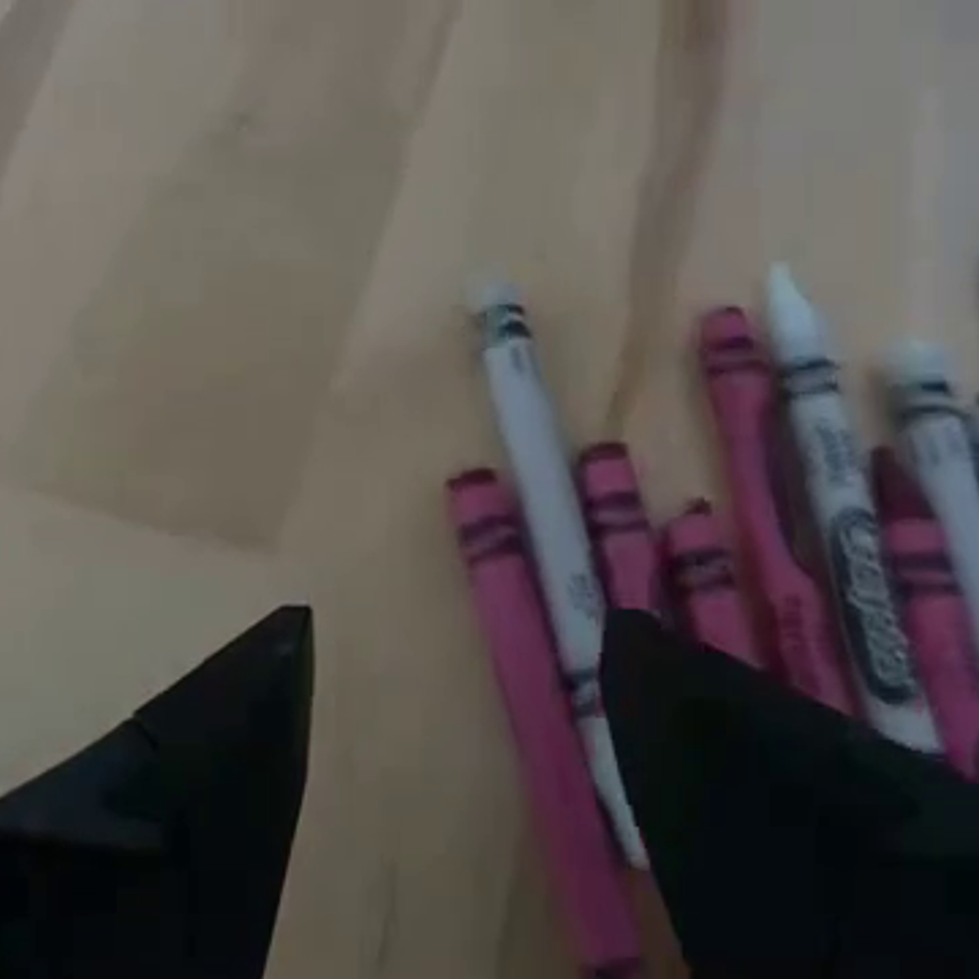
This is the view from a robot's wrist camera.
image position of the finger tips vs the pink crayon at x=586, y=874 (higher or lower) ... higher
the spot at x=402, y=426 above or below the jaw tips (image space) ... above
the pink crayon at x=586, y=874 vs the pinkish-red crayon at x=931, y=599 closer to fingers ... the pink crayon
